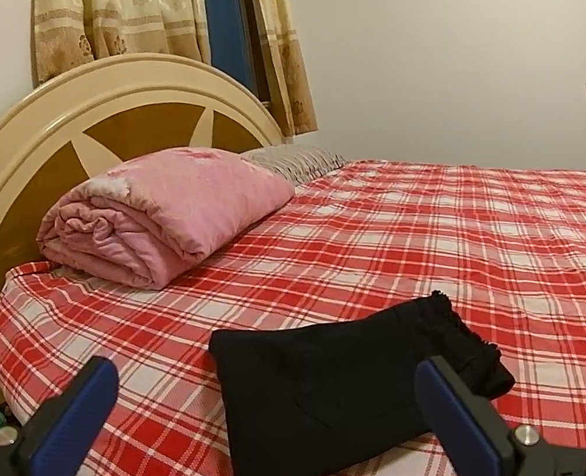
how far away is the surface at (350, 187) from the camera in this shot
A rough figure will do. Reply in plain English.
=> Approximately 46 in.
What depth would a depth sensor at the camera report for the surface at (480, 14)? A rough figure will do. Reply in plain English.
=> The camera is 66 in from the surface at (480, 14).
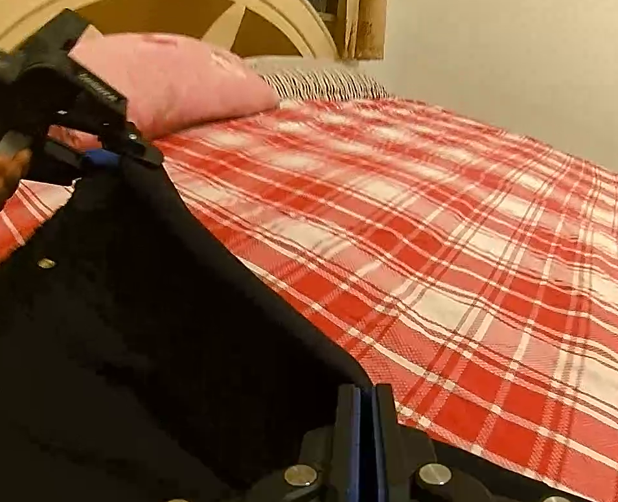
how far away is the surface at (311, 109) from the camera in this shot
A rough figure will do. Reply in plain English.
=> Approximately 38 in.
What depth would a depth sensor at the camera report for the surface at (550, 119)? A rough figure will do. Reply in plain English.
=> The camera is 57 in from the surface at (550, 119).
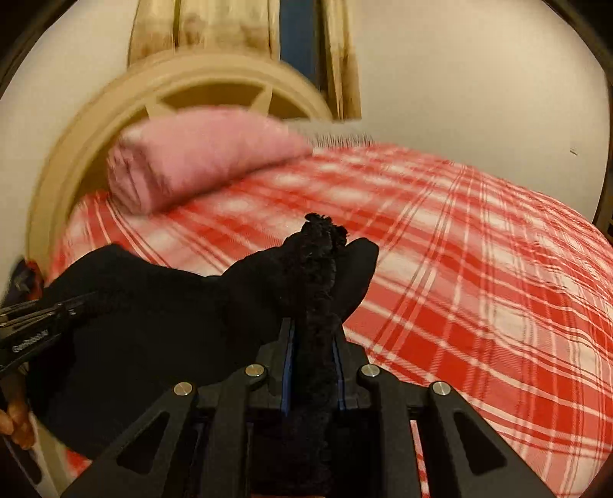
how far away is the surface at (241, 189) from the camera in this shot
A rough figure will do. Reply in plain English.
=> Approximately 17 in.
What depth would a depth sensor at the camera report for the surface at (189, 216)? A rough figure will do. Reply in plain English.
=> The camera is 13 in from the surface at (189, 216).
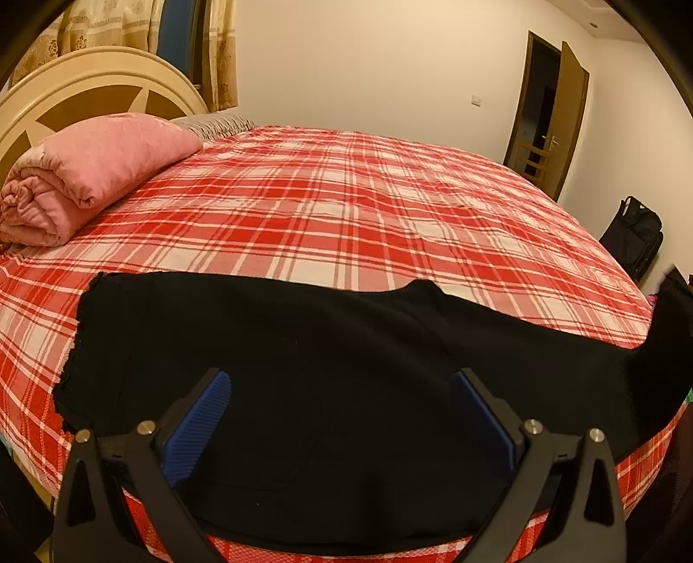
how far away is the surface at (361, 279) from the camera in this shot
A rough figure will do. Reply in plain English.
=> Approximately 11 in.
What depth would a depth sensor at the camera report for the surface at (340, 440)? A rough figure will do. Reply in plain English.
=> The camera is 6 in from the surface at (340, 440).
